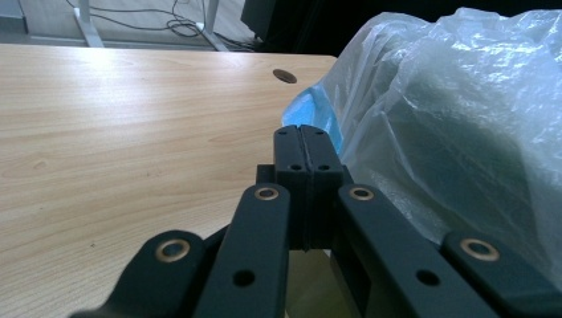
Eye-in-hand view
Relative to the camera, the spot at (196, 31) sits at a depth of 202 cm.
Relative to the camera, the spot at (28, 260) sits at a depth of 19 cm.
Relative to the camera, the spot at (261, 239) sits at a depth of 6 cm.
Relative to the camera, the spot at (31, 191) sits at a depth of 22 cm.
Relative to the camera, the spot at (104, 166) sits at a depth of 26 cm.
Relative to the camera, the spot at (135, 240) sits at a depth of 22 cm.
